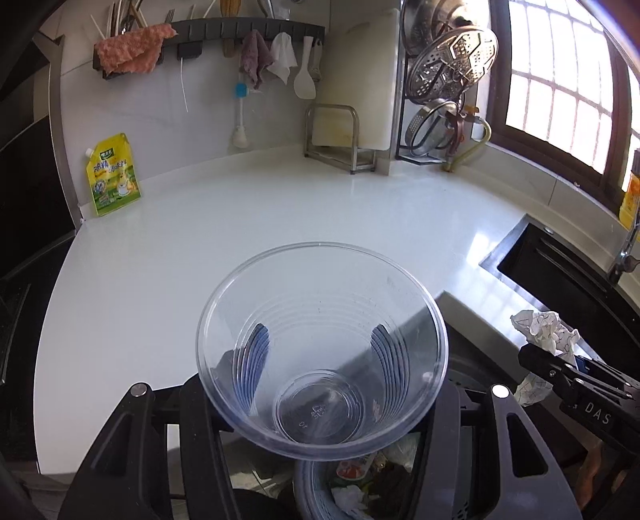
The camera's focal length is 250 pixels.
Nearer to camera: the surface at <482, 317>, or the surface at <359, 191>? Reply in plain English.
Looking at the surface at <482, 317> and the surface at <359, 191>, the camera sits closer to the surface at <482, 317>.
From where the camera is, is the surface at <477, 152> the more distant one compared to the surface at <458, 355>? Answer yes or no.
Yes.
the camera and the surface at <113, 284> less than 0.4 m apart? Answer yes or no.
Yes.
Is the surface at <231, 248> less than 0.65 m out from the lens? Answer yes or no.
Yes.
Kindly provide the distance between the surface at <231, 248> and the surface at <477, 152>. Roughly is fine. Reply in plain English.
The distance of the surface at <231, 248> from the surface at <477, 152> is about 0.77 m.
Determine the distance from the surface at <482, 317> to the surface at <113, 284>. Roughly is fine. Reply in plain English.
The distance from the surface at <482, 317> to the surface at <113, 284> is 0.44 m.
Where along the depth axis is the surface at <241, 179>, counting from the camera? Roughly is fine. Reply in plain English.
The surface at <241, 179> sits 0.52 m from the camera.
Estimate the distance that separates the surface at <359, 191> and the surface at <458, 355>. Roughly is fine. Reply in plain English.
Between the surface at <359, 191> and the surface at <458, 355>, the distance is 0.35 m.
